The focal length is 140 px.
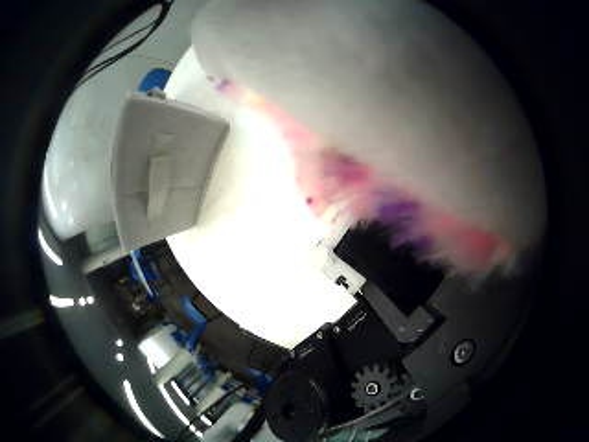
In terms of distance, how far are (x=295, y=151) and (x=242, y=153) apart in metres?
0.084

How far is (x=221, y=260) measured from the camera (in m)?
0.258

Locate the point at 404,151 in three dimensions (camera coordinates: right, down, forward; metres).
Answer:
(0.120, -0.071, 0.114)

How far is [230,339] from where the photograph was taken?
83.30 inches

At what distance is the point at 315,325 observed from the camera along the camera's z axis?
0.690 feet

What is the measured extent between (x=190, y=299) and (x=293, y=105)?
6.592 ft

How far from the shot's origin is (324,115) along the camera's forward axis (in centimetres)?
13.6

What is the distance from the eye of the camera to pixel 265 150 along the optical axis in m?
0.172

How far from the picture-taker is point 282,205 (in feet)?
0.593

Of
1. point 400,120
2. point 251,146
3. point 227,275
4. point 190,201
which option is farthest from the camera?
point 227,275

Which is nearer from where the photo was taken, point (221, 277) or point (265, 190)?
point (265, 190)

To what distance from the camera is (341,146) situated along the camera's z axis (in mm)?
139

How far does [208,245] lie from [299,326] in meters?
0.245

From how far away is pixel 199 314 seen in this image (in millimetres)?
1228

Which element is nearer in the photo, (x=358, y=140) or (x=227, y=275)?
(x=358, y=140)

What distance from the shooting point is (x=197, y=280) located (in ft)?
1.083

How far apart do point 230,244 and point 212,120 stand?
0.660ft

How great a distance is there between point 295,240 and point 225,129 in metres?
0.200

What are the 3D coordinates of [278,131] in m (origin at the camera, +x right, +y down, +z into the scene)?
(-0.017, -0.111, 0.160)

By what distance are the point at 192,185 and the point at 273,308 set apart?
0.265m

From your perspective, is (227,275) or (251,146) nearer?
(251,146)

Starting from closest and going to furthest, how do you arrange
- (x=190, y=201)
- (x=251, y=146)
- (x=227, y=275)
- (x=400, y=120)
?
(x=400, y=120) < (x=251, y=146) < (x=190, y=201) < (x=227, y=275)

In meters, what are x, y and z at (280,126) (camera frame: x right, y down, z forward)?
(-0.015, -0.118, 0.157)
